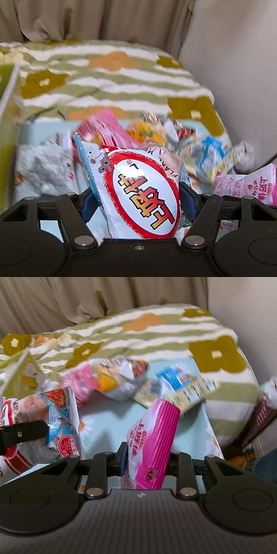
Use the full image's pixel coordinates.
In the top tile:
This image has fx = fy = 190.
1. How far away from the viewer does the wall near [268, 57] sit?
0.678 m
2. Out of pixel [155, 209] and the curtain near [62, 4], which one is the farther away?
the curtain near [62, 4]
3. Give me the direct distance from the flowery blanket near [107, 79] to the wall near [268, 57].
0.790 m
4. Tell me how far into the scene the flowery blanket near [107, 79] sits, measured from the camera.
0.839 m
